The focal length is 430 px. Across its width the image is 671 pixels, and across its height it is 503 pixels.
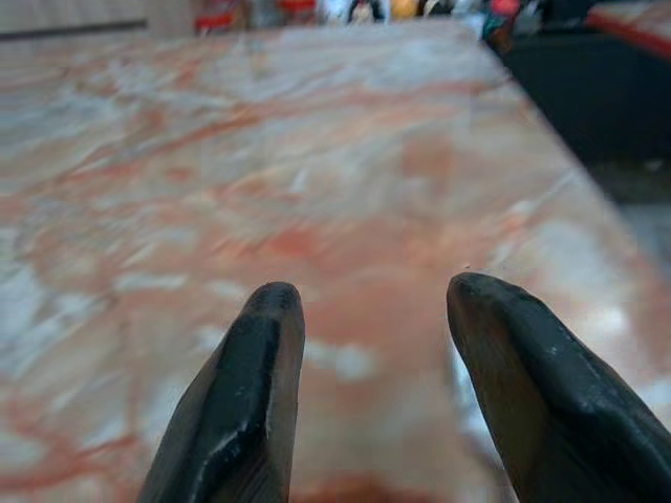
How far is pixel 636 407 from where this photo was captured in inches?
2.39

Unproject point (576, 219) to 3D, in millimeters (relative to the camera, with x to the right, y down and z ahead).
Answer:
(125, -14, 221)

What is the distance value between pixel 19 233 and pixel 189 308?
0.150 meters

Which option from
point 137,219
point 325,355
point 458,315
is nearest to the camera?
point 458,315

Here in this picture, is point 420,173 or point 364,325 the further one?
point 420,173

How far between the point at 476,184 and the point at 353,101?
7.26 inches

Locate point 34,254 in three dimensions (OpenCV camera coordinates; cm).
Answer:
(-17.3, 0.5, 24.4)

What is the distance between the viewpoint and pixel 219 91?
1.513 feet

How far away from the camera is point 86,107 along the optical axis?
464mm

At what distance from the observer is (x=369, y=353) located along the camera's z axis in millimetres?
165

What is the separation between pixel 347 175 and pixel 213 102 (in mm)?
225

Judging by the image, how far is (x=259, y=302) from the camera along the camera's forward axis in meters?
0.088

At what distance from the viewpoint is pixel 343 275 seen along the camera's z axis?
0.203 m

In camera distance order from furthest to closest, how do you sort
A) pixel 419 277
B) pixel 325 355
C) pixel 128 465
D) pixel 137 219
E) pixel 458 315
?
1. pixel 137 219
2. pixel 419 277
3. pixel 325 355
4. pixel 128 465
5. pixel 458 315

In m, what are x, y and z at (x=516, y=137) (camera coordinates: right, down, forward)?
(0.129, -0.078, 0.305)

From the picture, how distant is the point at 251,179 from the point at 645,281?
0.227 meters

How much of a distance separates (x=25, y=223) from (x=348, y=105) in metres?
0.267

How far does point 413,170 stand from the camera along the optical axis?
279mm

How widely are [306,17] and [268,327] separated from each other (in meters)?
1.370

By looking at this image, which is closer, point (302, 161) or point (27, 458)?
point (27, 458)

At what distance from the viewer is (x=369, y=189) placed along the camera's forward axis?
26.5cm

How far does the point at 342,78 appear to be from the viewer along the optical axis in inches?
18.06

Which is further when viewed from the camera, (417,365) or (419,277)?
(419,277)
